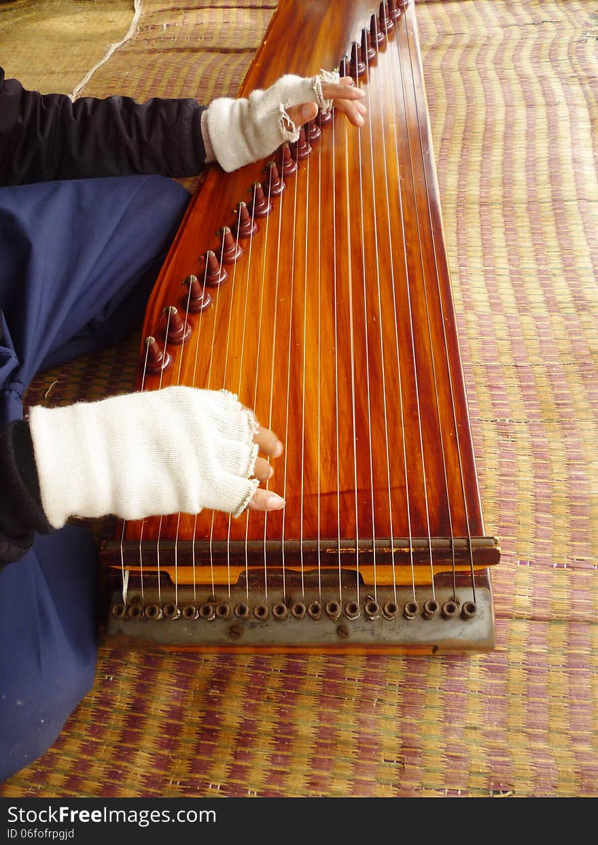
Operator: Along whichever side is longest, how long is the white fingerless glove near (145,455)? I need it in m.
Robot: 0.180 m
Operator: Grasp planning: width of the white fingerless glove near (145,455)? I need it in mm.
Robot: 100 mm
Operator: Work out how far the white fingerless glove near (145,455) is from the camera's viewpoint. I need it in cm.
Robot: 70.9 cm
